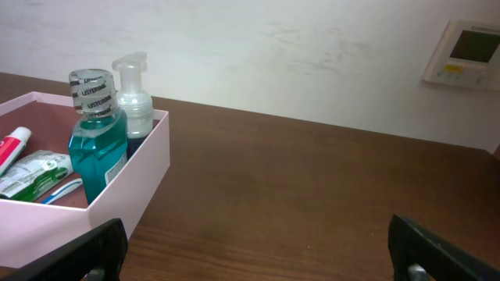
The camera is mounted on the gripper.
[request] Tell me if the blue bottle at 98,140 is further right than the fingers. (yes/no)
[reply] no
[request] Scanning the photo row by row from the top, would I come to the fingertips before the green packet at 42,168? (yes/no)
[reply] no
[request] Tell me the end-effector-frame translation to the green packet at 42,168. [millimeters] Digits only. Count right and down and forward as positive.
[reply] [-253, 90, 191]
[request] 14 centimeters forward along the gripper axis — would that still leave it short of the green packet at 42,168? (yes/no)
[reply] yes
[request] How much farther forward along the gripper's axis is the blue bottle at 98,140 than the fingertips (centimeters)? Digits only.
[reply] 11.6
